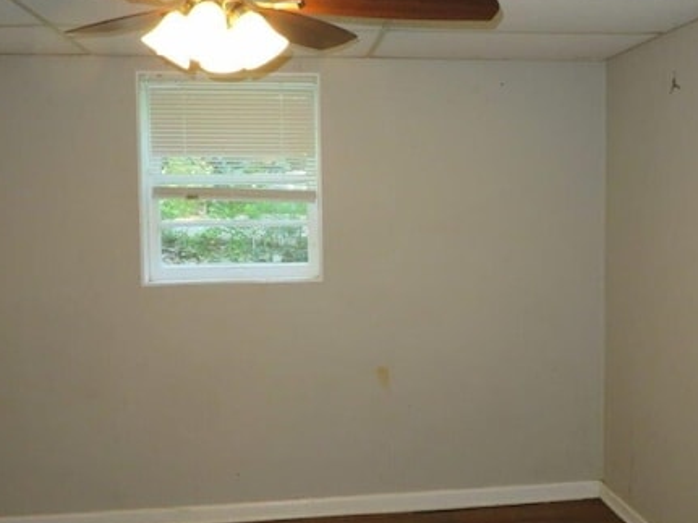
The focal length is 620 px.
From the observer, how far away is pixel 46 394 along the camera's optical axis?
2.96 m

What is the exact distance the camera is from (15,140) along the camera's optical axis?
9.41 ft

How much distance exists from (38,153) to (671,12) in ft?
8.79

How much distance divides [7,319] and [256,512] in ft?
4.73

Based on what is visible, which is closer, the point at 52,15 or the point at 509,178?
the point at 52,15

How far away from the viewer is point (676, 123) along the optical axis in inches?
95.1

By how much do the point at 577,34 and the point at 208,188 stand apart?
5.85ft

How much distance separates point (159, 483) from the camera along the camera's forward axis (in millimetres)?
3014

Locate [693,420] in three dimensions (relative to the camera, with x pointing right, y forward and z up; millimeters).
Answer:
(1353, 2361, -622)

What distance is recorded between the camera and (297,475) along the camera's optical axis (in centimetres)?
305

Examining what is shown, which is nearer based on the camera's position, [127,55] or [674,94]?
[674,94]

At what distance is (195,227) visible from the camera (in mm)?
3057

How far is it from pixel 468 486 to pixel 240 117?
2114 mm

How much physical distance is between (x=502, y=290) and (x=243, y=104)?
5.03ft

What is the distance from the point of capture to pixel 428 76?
2.93 metres

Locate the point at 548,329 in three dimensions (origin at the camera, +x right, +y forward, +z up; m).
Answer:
(1.00, 3.05, -0.34)

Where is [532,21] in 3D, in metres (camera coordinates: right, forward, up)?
(0.70, 2.30, 0.91)

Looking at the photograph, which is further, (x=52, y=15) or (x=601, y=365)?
(x=601, y=365)

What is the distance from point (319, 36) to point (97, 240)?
1718 millimetres

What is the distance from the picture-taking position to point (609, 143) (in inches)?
116

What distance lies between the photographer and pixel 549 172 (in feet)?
9.82
